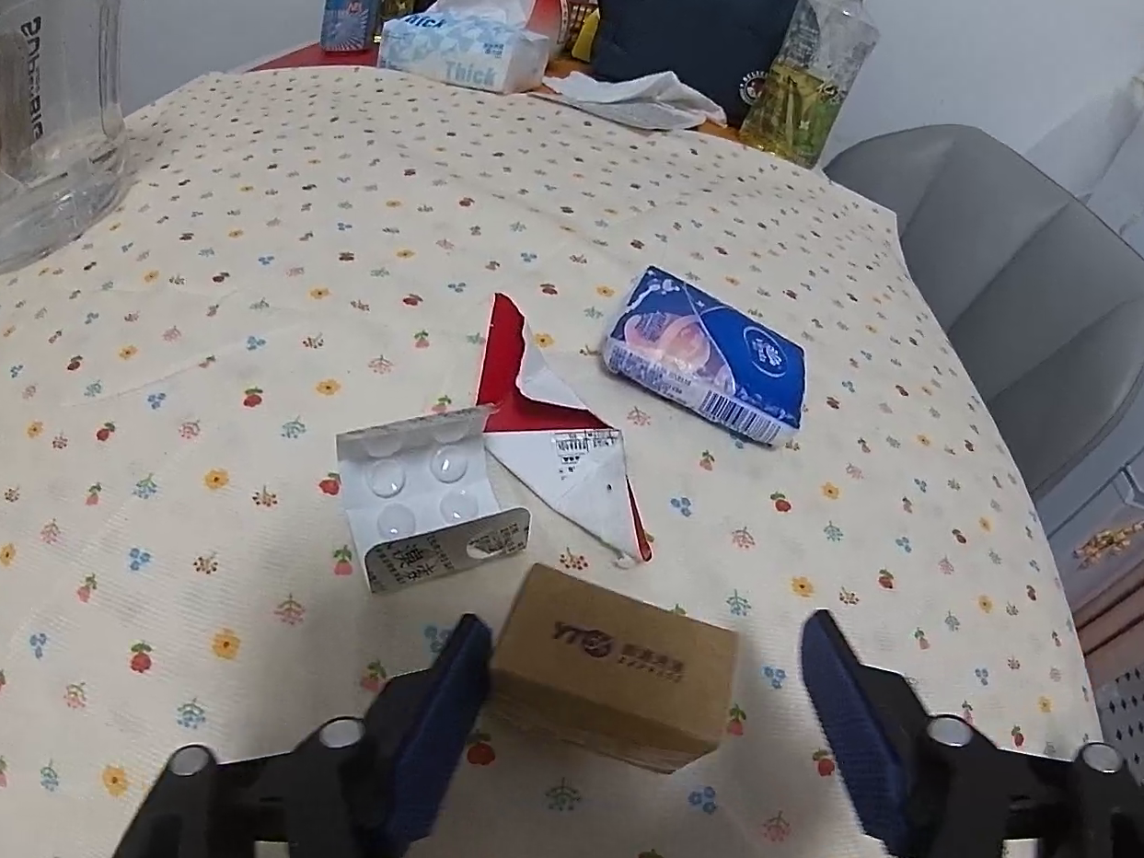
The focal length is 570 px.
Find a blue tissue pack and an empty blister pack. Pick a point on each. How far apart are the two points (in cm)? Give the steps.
Blue tissue pack: at (709, 367), depth ≈ 19.0 cm
Empty blister pack: at (433, 496), depth ≈ 14.7 cm
Offset across the image ≈ 9.0 cm
Depth offset = 19.0 - 14.7 = 4.3 cm
Distance = √(offset across the image² + depth offset²) = √(9.0² + 4.3²) = 10.0 cm
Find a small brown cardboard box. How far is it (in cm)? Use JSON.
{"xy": [617, 680], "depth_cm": 10.1}
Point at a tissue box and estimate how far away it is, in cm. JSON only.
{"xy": [469, 45], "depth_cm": 35.2}
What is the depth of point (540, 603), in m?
0.11
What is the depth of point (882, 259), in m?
0.40
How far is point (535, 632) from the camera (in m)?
0.10
